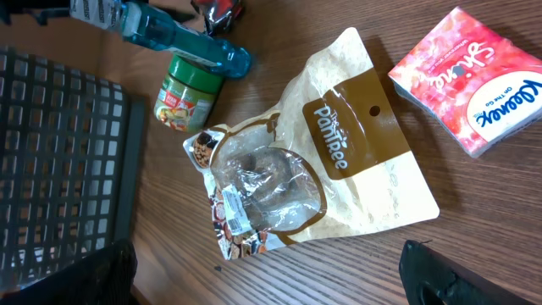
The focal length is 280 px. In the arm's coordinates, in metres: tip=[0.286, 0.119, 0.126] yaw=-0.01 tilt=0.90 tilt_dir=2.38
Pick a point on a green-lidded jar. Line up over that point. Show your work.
Green-lidded jar: at (190, 85)
Where the gripper would land: (392, 222)
Offset right in the picture ≈ -0.208 m
Offset up in the picture ≈ 0.141 m
Picture right, in the arm's axes = (cos(yaw), sin(yaw)) = (cos(-0.01), sin(-0.01)) = (1.000, -0.010)
Picture up, in the arm's axes = (-sin(yaw), cos(yaw)) = (0.010, 1.000)
Move = offset right * picture right + offset up * picture up = -0.208 * (1.000, -0.010) + 0.141 * (0.010, 1.000) = (-0.207, 0.143) m
New position = tip + move = (0.286, 0.119) + (-0.207, 0.143) = (0.079, 0.262) m
Distance to move = sqrt((-0.207)^2 + 0.143^2) = 0.252 m
Already lined up (within 0.02 m)? 0.252 >= 0.02, so no
